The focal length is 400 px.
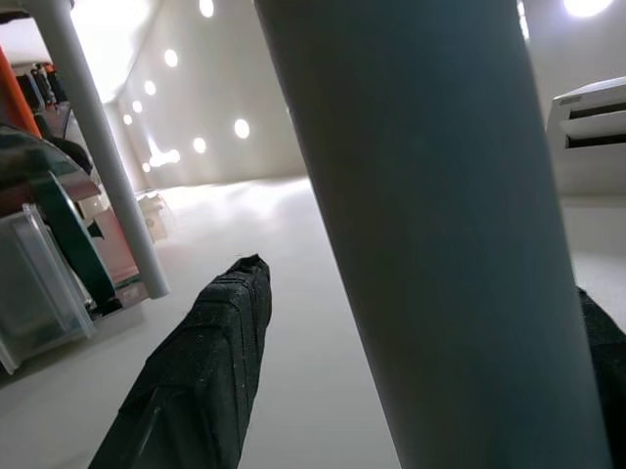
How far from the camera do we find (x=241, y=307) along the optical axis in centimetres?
7.9

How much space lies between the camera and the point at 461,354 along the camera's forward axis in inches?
2.52

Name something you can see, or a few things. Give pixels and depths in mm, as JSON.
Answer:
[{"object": "leg", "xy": [439, 244], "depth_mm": 61}]

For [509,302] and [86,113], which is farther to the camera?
[86,113]

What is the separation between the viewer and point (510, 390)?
0.063 metres

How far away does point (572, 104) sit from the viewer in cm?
79.5

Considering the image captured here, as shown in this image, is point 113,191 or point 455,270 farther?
point 113,191

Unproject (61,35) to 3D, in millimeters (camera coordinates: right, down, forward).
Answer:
(-329, -254, 512)

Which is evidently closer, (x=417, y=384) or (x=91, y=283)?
(x=417, y=384)

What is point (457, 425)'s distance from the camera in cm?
6.7

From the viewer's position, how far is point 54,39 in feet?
1.679

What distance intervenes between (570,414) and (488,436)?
0.043 ft

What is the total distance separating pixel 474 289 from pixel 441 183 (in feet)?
0.057

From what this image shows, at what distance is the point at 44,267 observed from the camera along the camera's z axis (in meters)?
0.732

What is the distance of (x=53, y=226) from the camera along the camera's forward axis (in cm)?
78.0

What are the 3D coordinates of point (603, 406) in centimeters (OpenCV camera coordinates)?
(4.6, 2.8, 6.2)

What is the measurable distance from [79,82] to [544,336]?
0.632 metres
